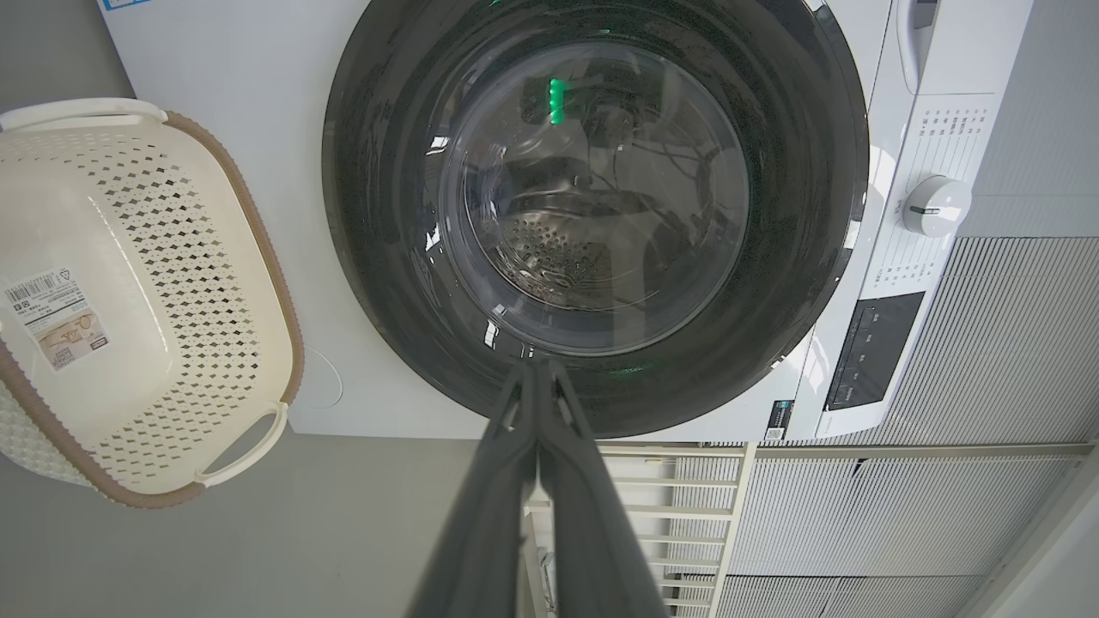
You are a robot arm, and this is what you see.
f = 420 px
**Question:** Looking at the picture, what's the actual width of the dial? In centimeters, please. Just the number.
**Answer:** 4.9

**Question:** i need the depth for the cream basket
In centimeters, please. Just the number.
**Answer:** 40.4

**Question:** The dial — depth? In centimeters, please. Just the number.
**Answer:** 32.6

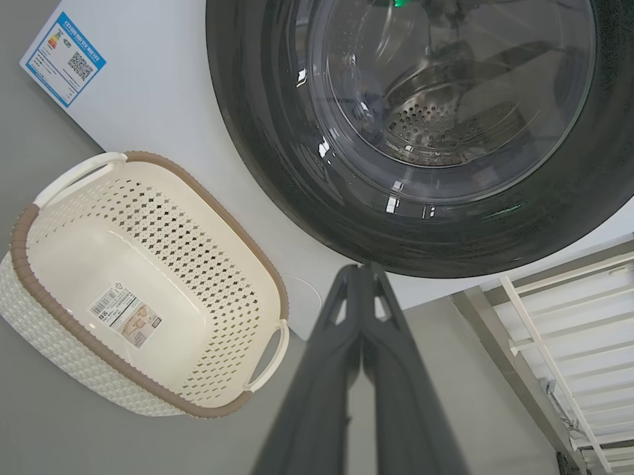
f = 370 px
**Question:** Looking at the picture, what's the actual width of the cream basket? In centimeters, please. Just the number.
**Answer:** 27.9

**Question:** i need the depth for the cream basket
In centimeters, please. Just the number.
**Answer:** 46.8

